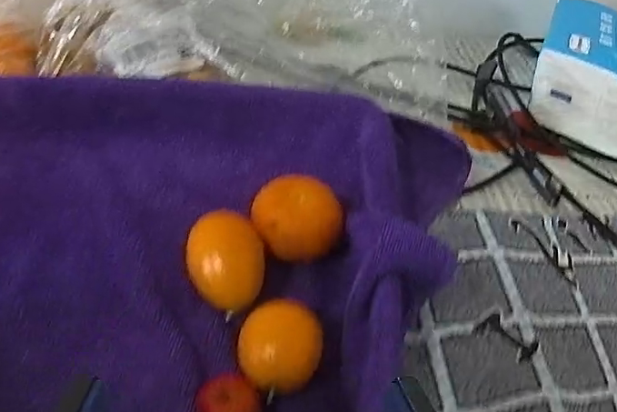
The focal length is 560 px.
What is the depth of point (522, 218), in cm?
26.8
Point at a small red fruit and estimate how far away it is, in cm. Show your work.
Location: (229, 404)
Endpoints: (195, 406), (263, 406)
Apparent size = 263 - 195 = 68 px
True size ≈ 2.3 cm
Depth = focal length * true size / apparent size = 560 * 2.3 / 68 = 18.9 cm
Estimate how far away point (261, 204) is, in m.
0.238
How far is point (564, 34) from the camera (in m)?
0.314
